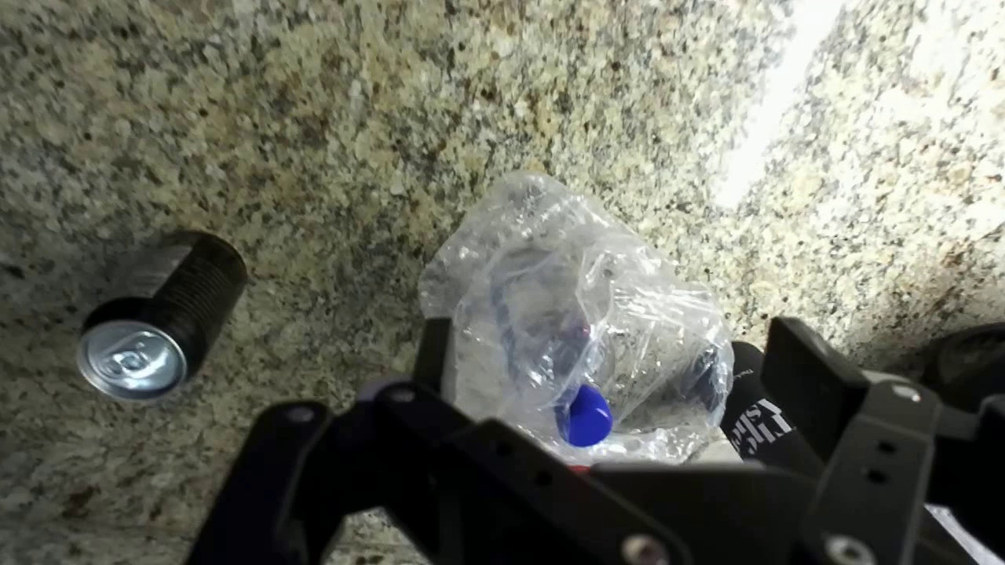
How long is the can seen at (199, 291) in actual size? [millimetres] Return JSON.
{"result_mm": 126}
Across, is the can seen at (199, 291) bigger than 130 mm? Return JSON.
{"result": false}
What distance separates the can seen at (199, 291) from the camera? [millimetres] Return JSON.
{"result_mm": 353}
